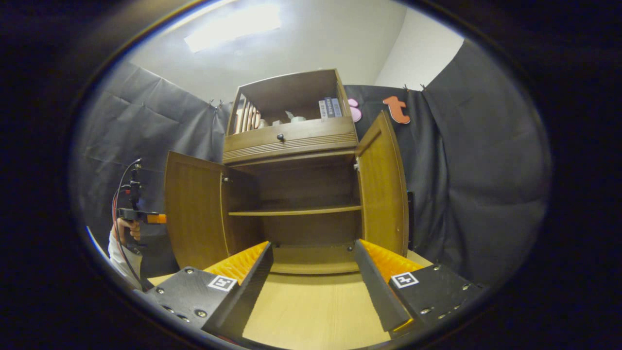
Q: Pixel (255, 259) nearer to the lens than pixel (340, 95)? True or false?
A: True
Q: What is the distance between the camera and pixel (288, 269)? Roughly is fine.
A: 581 millimeters
Q: which of pixel (376, 87) and pixel (346, 65) does the camera see from farther away
A: Pixel (346, 65)
Q: Estimate, in the real 3D scene, the distance from pixel (346, 65) to pixel (431, 192). Roughly is fine.
A: 2245 millimeters
